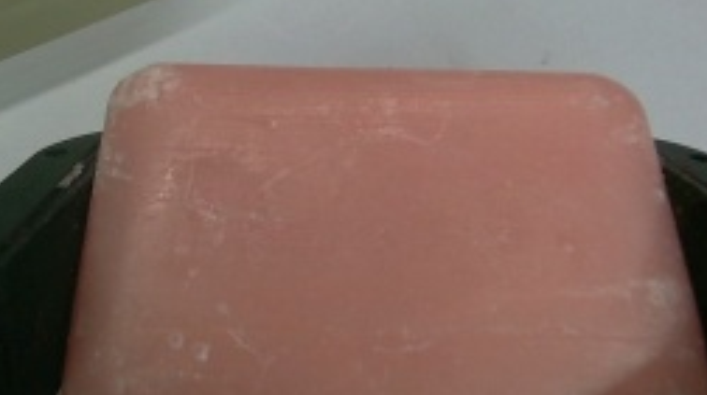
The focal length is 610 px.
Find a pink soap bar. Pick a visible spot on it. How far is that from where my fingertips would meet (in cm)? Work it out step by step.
Where the fingertips would meet: pixel (358, 172), depth ~ 11.4 cm
Pink soap bar: pixel (385, 284), depth ~ 6.8 cm
Ahead = object depth - fingertip depth = 6.8 - 11.4 = -4.6 cm
Right of the fingertips ~ -0.1 cm
Down from the fingertips ~ 1.0 cm
Distance = sqrt(ahead**2 + right**2 + down**2) = sqrt((-4.6)**2 + (-0.1)**2 + 1.0**2) = 4.7 cm
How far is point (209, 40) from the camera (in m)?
0.129
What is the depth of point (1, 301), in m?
0.062
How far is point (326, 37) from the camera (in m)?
0.130
